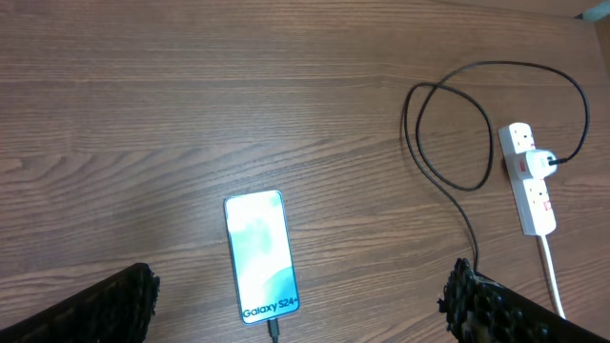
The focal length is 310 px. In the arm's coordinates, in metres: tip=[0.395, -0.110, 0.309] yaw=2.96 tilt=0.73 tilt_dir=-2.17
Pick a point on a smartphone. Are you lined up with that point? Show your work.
Smartphone: at (263, 270)
Going straight down, the gripper lands at: (216, 245)
Error right in the picture ~ 0.060 m
Error up in the picture ~ -0.030 m
Picture right, in the arm's axes = (cos(yaw), sin(yaw)) = (cos(2.96), sin(2.96)) = (-0.984, 0.181)
Picture up, in the arm's axes = (-sin(yaw), cos(yaw)) = (-0.181, -0.984)
Move = error right * picture right + error up * picture up = 0.060 * (-0.984, 0.181) + (-0.030) * (-0.181, -0.984) = (-0.054, 0.040) m
New position = tip + move = (0.395, -0.110) + (-0.054, 0.040) = (0.341, -0.070) m
Distance to move = sqrt((-0.054)**2 + 0.040**2) = 0.067 m
Lined up (within 0.02 m)? 0.067 >= 0.02, so no
